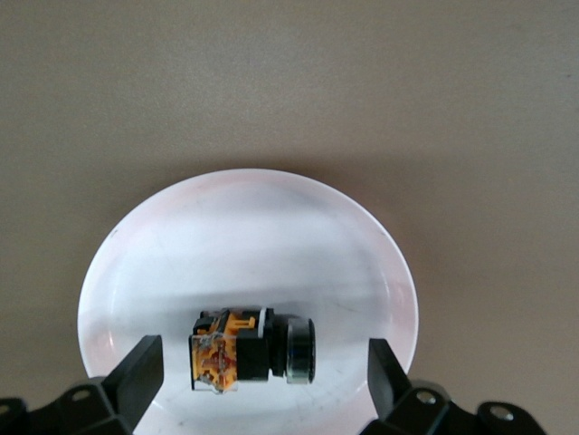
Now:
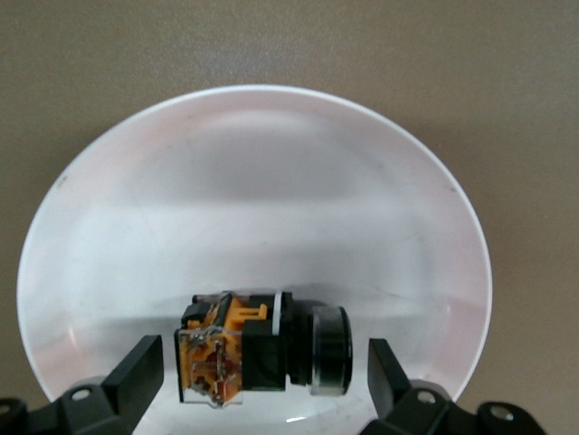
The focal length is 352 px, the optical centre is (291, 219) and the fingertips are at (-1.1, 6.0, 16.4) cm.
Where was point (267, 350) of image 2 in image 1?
[255, 349]
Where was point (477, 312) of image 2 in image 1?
[410, 321]
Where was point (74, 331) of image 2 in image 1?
[113, 338]
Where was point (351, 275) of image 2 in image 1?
[318, 295]
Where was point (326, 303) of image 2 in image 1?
[299, 315]
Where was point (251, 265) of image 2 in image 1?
[243, 288]
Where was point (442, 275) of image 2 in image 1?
[384, 294]
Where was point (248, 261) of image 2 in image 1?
[241, 286]
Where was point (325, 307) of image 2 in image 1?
[297, 319]
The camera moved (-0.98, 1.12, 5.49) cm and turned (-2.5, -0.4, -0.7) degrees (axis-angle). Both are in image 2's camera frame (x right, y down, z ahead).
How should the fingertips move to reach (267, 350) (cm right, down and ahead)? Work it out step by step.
Match in image 1: (255, 349)
Lens distortion: small, but there's too little parallax to triangulate reliably
Depth ≈ 12.9 cm
Right of the camera = (x - centre x) * depth / focal length = (267 - 291) * 12.9 / 352 = -0.9 cm
Down from the camera = (y - centre y) * depth / focal length = (350 - 219) * 12.9 / 352 = 4.8 cm
Offset = (right, down, depth) - fingertips = (-0.9, 4.8, 12.9) - (-1.1, 6.0, 16.4) = (0.2, -1.2, -3.5) cm
Is that point where the fingertips would close? maybe
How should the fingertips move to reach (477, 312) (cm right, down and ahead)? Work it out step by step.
Match in image 1: (410, 321)
Lens distortion: small
Without the rotation = (410, 321) rotated by (2.5, 0.4, 0.7) degrees = (410, 306)
Disparity in x = 410 - 477 = -67 px
Pixels from centre = 410 - 291 = 119 px
Depth = (focal length * move right - pixels from centre * move ahead) / disparity = (352 * (-0.98) - 119 * 5.49) / (-67) = (-344.96 - 653.31) / (-67) = -998.27 / (-67) = 14.9 cm
Right of the camera = (x - centre x) * depth / focal length = (477 - 291) * 14.9 / 352 = 7.9 cm
Down from the camera = (y - centre y) * depth / focal length = (312 - 219) * 14.9 / 352 = 3.9 cm
Offset = (right, down, depth) - fingertips = (7.9, 3.9, 14.9) - (-1.1, 6.0, 16.4) = (9.0, -2.1, -1.5) cm
Is that point where the fingertips would close? no
